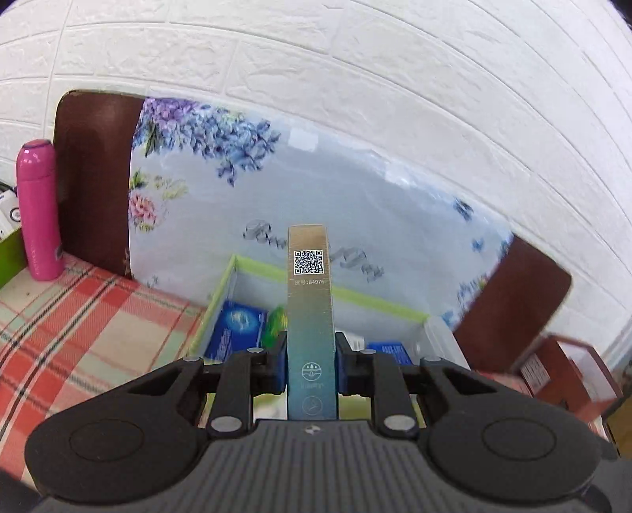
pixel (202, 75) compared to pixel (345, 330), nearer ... Pixel (202, 75).
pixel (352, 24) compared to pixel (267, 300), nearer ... Pixel (352, 24).
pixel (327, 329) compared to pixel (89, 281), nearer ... Pixel (327, 329).
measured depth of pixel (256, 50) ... 24.2 cm.
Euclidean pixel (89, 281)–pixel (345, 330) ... 37.1 cm.
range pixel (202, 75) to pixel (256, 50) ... 6.6 cm.
